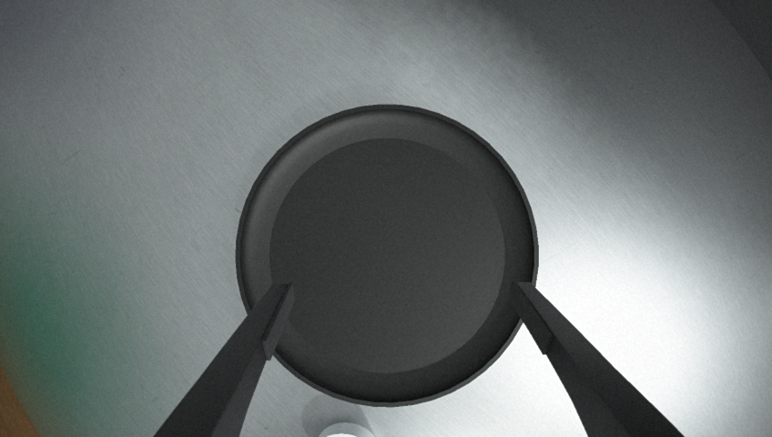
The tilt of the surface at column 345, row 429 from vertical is 0 degrees.
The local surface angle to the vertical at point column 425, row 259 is 90 degrees.
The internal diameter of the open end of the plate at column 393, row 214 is 15.5 cm.
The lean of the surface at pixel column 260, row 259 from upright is 67 degrees.
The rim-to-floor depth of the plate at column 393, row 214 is 1.0 cm.
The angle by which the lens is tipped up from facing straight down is 7 degrees.
